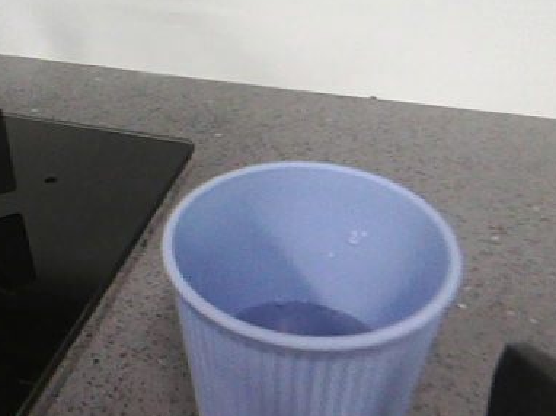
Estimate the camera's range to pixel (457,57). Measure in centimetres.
About 49.0 cm
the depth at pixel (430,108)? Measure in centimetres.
About 50.2 cm
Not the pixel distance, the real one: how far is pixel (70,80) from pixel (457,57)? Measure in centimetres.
About 27.5 cm
